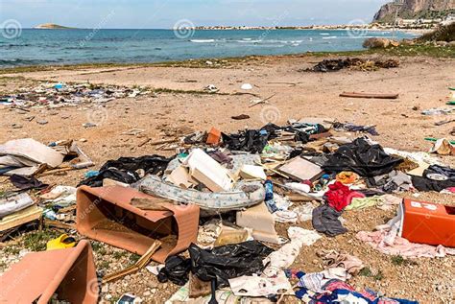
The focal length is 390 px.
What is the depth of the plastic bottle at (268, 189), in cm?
496.9
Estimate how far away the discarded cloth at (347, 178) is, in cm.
556.6
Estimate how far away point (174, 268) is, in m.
3.58
